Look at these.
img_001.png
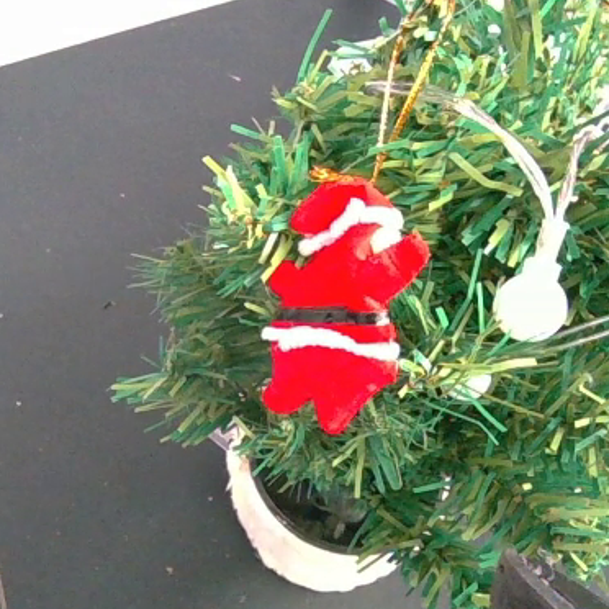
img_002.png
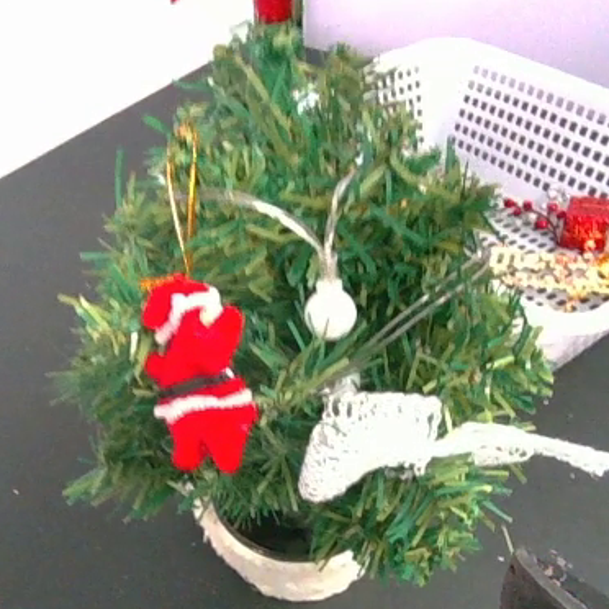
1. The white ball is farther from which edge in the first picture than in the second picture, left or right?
Left
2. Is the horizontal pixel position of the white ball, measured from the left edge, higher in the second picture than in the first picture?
No
